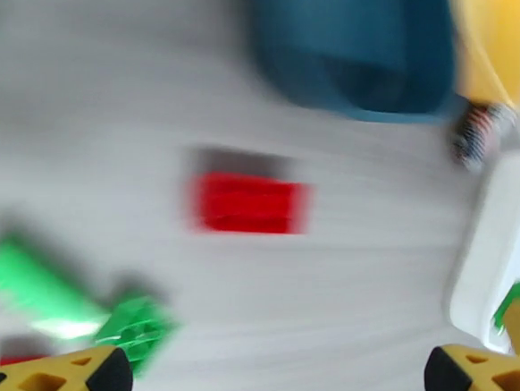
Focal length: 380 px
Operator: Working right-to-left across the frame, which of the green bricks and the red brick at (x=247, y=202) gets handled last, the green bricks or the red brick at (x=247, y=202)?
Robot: the green bricks
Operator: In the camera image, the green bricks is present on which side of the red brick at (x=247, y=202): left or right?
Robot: left
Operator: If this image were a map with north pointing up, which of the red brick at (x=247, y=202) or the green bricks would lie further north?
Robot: the red brick
